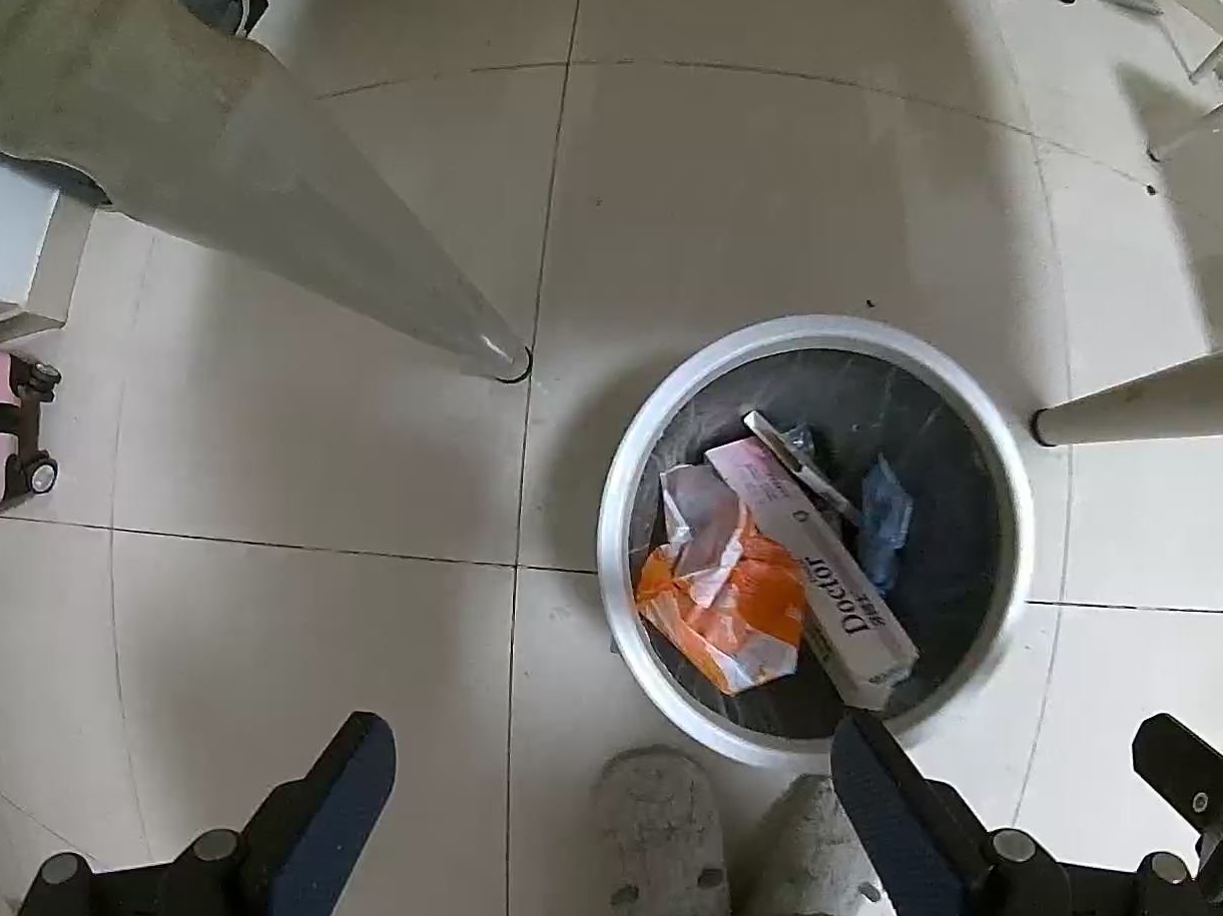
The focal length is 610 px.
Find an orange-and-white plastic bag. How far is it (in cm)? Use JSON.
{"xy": [723, 593], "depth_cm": 30.4}
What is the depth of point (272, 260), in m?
0.20
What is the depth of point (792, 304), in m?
0.53
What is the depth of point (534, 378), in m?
0.56
